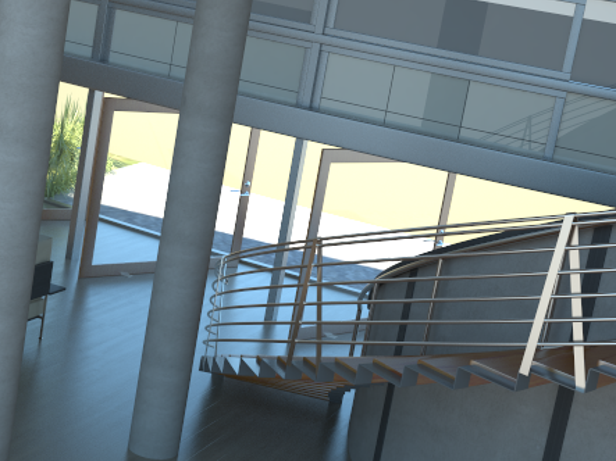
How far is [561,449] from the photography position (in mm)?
7335

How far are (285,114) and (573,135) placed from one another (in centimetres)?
279

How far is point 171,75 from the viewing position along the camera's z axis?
42.7 ft

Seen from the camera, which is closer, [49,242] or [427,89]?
[49,242]

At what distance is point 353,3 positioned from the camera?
39.8 ft

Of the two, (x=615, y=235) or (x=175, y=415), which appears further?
(x=175, y=415)

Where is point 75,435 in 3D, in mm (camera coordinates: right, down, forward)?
(-1732, 1527, 9183)

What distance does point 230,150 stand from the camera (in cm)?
1421

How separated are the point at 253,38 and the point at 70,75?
2.15 m

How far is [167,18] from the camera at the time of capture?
12957 mm

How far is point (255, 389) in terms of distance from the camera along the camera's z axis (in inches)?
426

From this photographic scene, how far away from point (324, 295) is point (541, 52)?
3.22m

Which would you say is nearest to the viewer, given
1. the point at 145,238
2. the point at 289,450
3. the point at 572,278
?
the point at 572,278

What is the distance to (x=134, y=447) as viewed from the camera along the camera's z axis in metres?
9.06

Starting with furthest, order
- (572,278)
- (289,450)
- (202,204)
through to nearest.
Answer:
(289,450) → (202,204) → (572,278)

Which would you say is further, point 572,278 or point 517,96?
point 517,96

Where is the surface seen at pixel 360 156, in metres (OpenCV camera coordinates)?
(0.53, -0.75, 12.33)

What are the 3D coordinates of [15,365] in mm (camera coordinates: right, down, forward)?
(-1598, 741, 6722)

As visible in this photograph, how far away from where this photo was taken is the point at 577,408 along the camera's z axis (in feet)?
23.8

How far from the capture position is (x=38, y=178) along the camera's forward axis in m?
6.48

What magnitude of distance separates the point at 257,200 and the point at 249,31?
6.50m

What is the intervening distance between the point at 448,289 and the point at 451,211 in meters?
12.8

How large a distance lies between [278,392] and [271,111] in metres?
2.99
